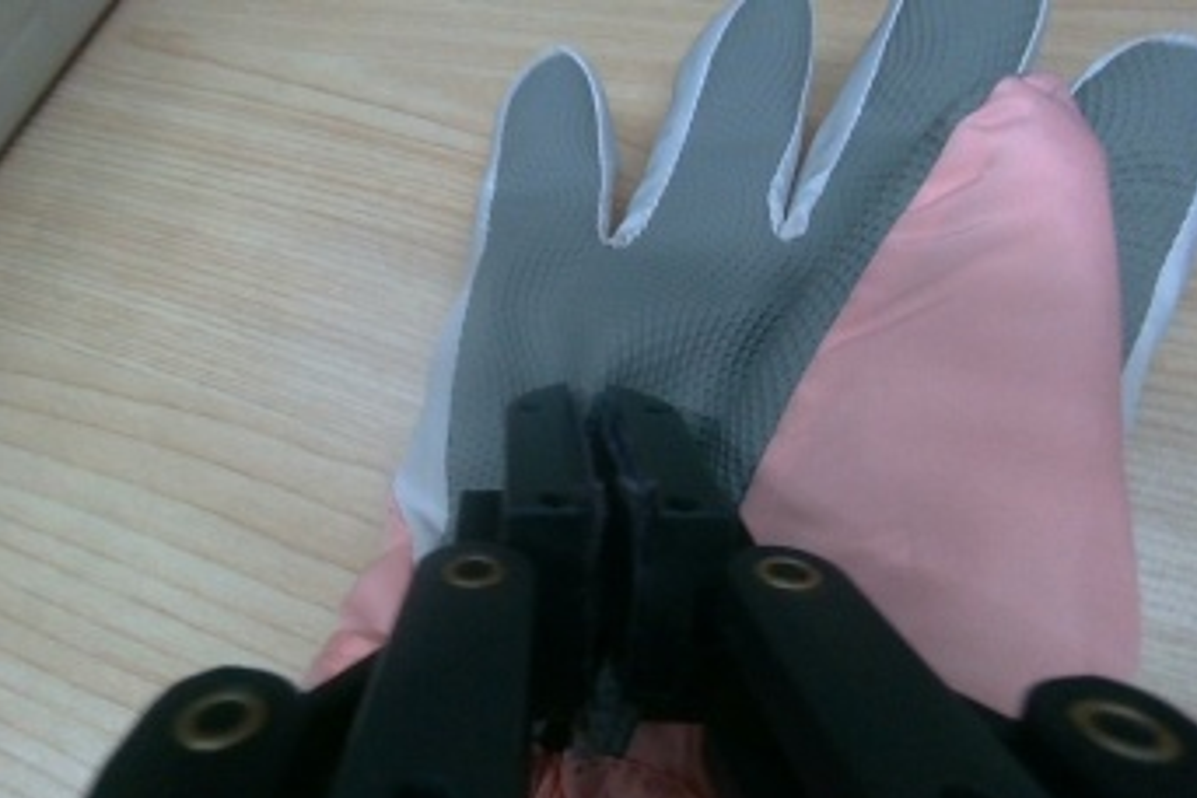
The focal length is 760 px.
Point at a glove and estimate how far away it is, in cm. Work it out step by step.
Position in the image: (890, 306)
Opposite edges: (448, 324), (1147, 363)
Span in the image = √((1147 - 448)² + (363 - 324)²) = 700 px
Real span ≈ 9.1 cm
Depth = focal length × real span / span in the image = 760 × 9.1 / 700 = 9.9 cm
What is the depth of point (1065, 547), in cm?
8.5
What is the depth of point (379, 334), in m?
0.16
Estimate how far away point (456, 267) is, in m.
0.16
